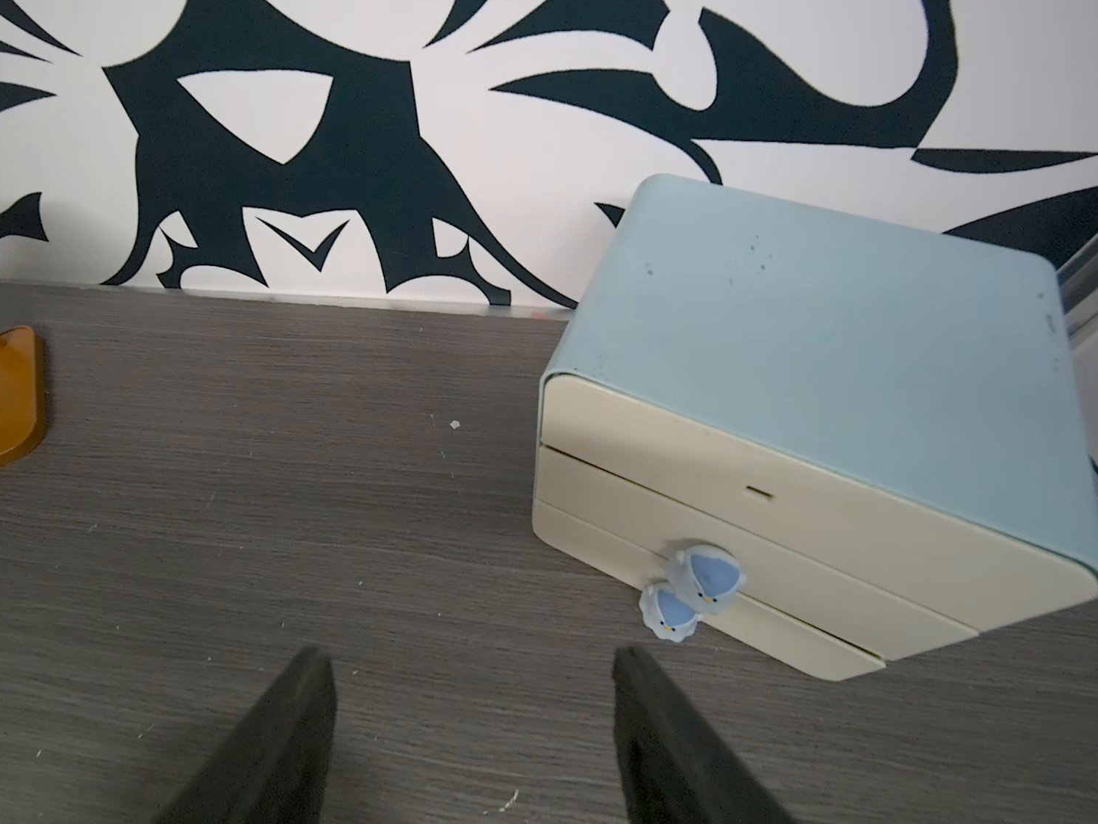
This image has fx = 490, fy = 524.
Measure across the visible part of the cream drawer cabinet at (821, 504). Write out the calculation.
Actual size ≈ 20.8 cm
Edge pixels: (787, 664), (883, 223)
Size in pixels = √((883 - 787)² + (664 - 223)²) = 451 px
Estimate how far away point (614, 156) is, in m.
0.345
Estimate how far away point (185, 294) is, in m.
0.464
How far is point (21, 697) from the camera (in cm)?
27.9
